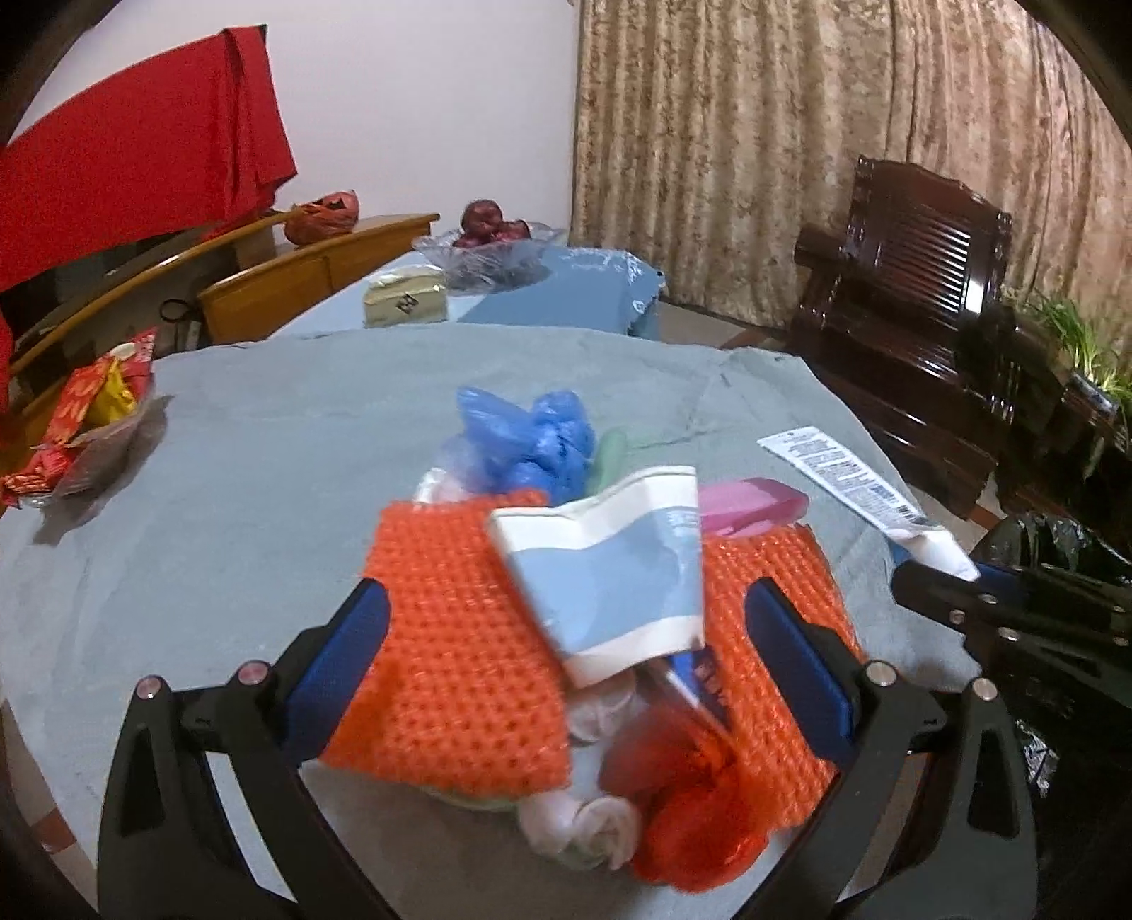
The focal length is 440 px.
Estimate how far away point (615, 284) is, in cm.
71.1
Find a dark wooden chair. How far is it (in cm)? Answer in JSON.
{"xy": [913, 284], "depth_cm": 115.9}
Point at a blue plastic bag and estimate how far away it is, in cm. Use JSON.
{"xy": [524, 432], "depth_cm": 22.6}
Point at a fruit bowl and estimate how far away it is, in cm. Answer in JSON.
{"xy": [489, 234], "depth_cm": 65.6}
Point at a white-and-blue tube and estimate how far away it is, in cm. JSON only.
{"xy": [609, 567], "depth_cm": 14.9}
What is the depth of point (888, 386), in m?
0.97
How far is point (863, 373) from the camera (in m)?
1.02
